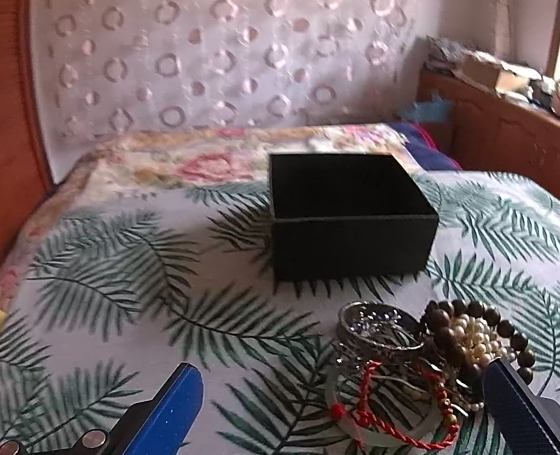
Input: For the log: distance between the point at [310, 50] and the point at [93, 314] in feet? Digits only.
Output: 6.7
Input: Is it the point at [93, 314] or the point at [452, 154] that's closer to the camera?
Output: point at [93, 314]
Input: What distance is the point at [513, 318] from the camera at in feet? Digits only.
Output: 0.7
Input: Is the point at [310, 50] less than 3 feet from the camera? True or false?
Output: False
